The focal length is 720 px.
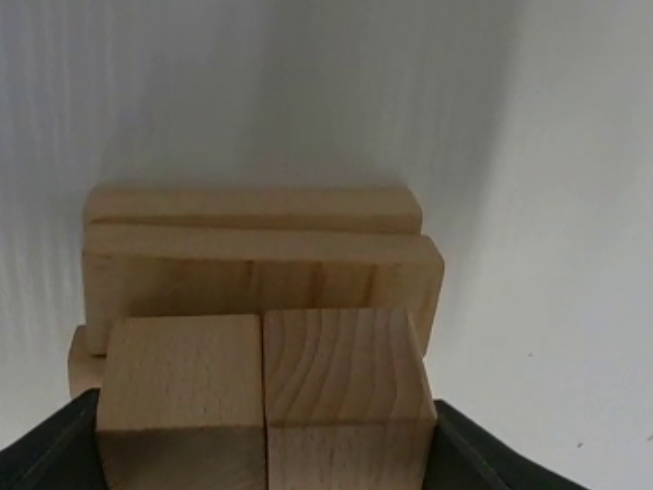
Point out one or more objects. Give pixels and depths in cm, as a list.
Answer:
- light-brown wooden planks (256, 269): 14.6 cm

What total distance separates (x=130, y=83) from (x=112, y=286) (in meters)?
0.044

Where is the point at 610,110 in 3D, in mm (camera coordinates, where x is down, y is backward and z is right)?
(-30, -172, 65)

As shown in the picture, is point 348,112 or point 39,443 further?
point 348,112

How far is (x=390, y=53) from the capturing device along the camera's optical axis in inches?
6.26

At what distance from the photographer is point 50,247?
167mm

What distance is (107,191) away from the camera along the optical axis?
0.162 meters

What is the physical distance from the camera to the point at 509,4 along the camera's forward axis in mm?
158

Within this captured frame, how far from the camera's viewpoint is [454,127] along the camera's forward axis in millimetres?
169

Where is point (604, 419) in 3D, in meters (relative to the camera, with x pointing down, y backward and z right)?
(0.053, -0.218, 0.084)

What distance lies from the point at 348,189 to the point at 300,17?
1.58 inches

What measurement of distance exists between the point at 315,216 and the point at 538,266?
65mm

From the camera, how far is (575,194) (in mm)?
181

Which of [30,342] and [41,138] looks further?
[30,342]

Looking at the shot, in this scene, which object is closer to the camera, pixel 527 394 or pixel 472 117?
pixel 472 117

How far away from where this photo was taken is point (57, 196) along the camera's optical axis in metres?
0.162

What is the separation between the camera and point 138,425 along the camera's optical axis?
122 mm

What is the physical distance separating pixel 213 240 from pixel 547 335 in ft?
0.334
